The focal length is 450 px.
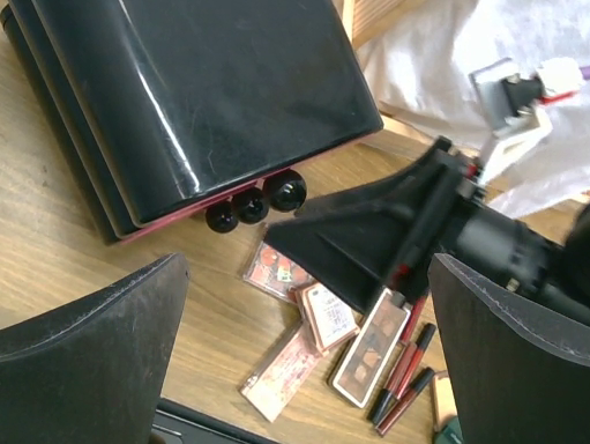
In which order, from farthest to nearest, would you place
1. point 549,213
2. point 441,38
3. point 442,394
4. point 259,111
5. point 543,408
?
point 549,213, point 442,394, point 441,38, point 259,111, point 543,408

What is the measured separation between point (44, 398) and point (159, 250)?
34.5 centimetres

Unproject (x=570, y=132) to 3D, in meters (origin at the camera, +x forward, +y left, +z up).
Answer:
(0.385, -0.248, 0.080)

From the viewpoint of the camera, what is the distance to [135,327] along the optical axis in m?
0.116

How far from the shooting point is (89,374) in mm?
95

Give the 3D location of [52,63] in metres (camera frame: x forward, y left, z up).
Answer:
(0.287, 0.150, 0.099)

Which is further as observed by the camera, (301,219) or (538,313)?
(301,219)

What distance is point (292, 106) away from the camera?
0.940ft

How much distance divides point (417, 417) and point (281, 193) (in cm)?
37.7

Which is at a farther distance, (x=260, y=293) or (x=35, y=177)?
(x=260, y=293)

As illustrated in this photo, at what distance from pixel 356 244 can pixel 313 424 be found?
28.2 centimetres

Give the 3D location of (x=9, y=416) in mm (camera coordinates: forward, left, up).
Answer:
(72, 43, -30)

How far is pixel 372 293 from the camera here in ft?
0.851

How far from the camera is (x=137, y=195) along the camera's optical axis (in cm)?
25.4

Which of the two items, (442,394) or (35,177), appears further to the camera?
(442,394)

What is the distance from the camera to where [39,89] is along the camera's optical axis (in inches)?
13.96

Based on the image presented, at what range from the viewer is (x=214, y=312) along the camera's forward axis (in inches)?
17.04

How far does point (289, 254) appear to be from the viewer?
0.280 m

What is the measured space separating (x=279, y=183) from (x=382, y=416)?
0.334 m

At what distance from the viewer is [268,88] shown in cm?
27.9

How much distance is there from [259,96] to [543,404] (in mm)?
238

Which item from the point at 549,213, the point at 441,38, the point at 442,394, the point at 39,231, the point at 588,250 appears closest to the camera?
the point at 588,250

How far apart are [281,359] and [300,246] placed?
210mm
